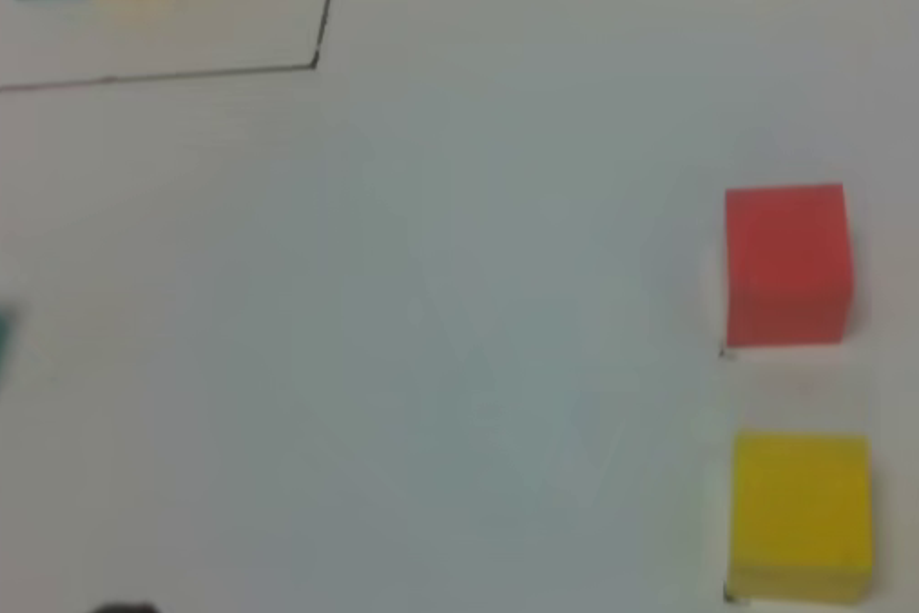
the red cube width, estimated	0.040 m.
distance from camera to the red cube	0.366 m.
